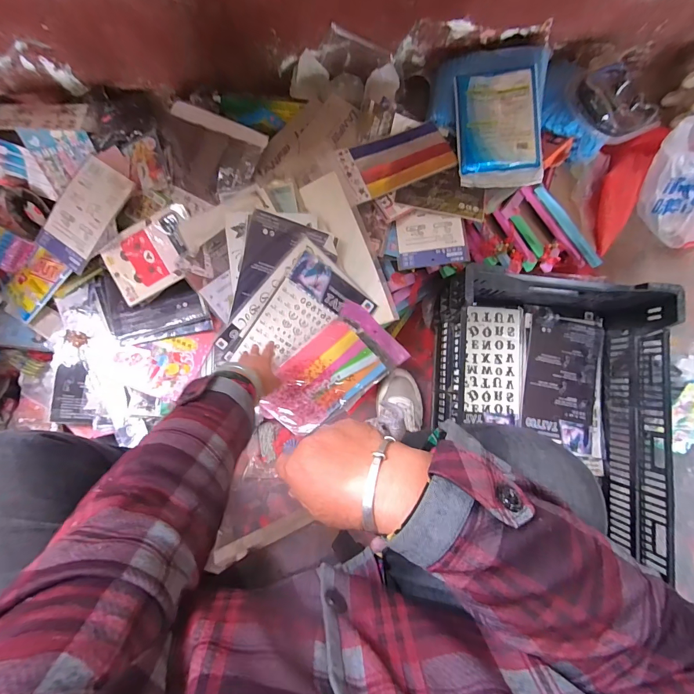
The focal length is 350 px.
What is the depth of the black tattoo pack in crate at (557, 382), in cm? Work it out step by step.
Edges: (586, 319), (575, 454)
True size ≈ 28.9 cm
Size in the image = sqrt((586 - 575)^2 + (454 - 319)^2) = 135 px
Depth = focal length * true size / size in the image = 350 * 28.9 / 135 = 74.9 cm
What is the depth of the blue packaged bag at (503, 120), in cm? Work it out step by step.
Edges: (498, 72), (498, 188)
True size ≈ 21.6 cm
Size in the image = 188 - 72 = 116 px
Depth = focal length * true size / size in the image = 350 * 21.6 / 116 = 65.2 cm
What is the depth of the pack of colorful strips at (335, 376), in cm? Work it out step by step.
Edges: (280, 424), (381, 325)
True size ≈ 27.4 cm
Size in the image = sqrt((381 - 280)^2 + (424 - 325)^2) = 141 px
Depth = focal length * true size / size in the image = 350 * 27.4 / 141 = 68.0 cm
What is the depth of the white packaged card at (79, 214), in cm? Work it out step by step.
Edges: (116, 170), (56, 259)
True size ≈ 19.6 cm
Size in the image = sqrt((116 - 56)^2 + (259 - 170)^2) = 107 px
Depth = focal length * true size / size in the image = 350 * 19.6 / 107 = 64.1 cm
